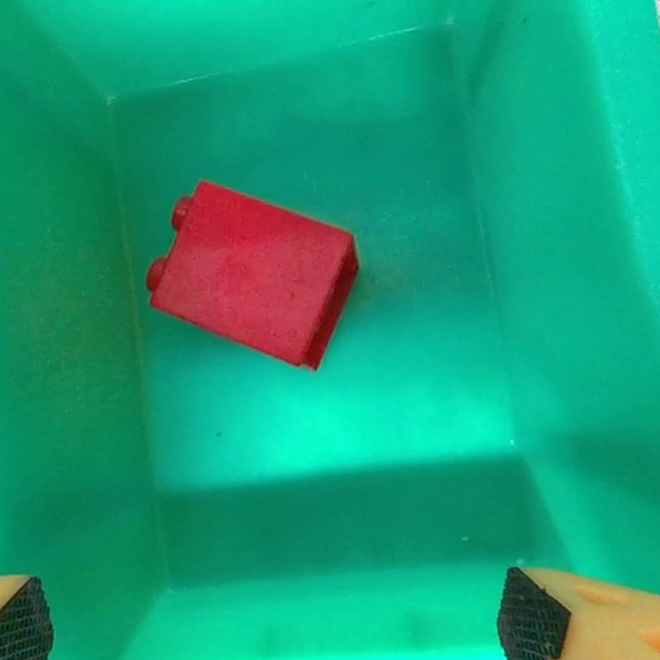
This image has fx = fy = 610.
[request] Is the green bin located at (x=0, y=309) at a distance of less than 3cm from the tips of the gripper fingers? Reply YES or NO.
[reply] NO
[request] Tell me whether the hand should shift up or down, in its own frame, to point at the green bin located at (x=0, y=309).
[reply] up
